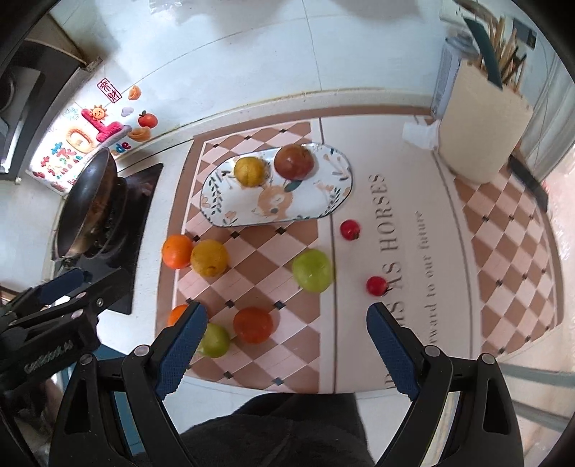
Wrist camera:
The estimated width of the green fruit at (312, 268) is 5.2 cm.
Measured in 3D, the distance from the yellow fruit at (208, 258) to the green fruit at (312, 268) is 15.6 cm.
Measured from the camera, the green fruit at (312, 268) is 28.8 cm away.
Judging by eye, the patterned plate is 37.8 cm from the camera.
